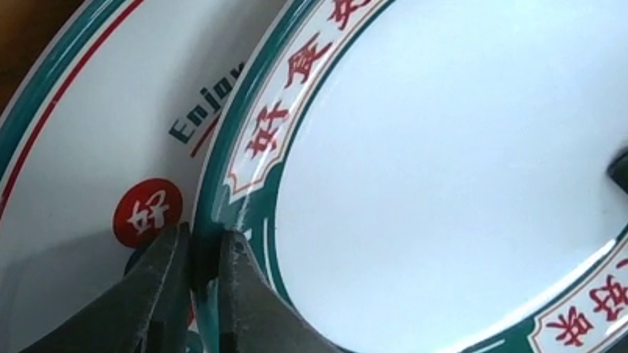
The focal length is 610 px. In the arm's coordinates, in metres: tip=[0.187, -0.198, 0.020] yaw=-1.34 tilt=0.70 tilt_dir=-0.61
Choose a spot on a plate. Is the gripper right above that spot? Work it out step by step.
Plate: pixel (94, 150)
Going straight down, the gripper lands at: (204, 239)
Error right in the image: about -0.025 m
Error up in the image: about 0.029 m
Image right, in the arm's axes = (cos(yaw), sin(yaw)) = (cos(-1.34), sin(-1.34)) = (0.229, -0.973)
Image up, in the arm's axes = (-sin(yaw), cos(yaw)) = (0.973, 0.229)
Move = error right * image right + error up * image up = -0.025 * (0.229, -0.973) + 0.029 * (0.973, 0.229) = (0.022, 0.031) m
Target = tip + move = (0.187, -0.198) + (0.022, 0.031) = (0.209, -0.167) m
Distance to move = sqrt(0.022^2 + 0.031^2) = 0.038 m
Lined up (within 0.02 m)? 0.038 >= 0.02, so no
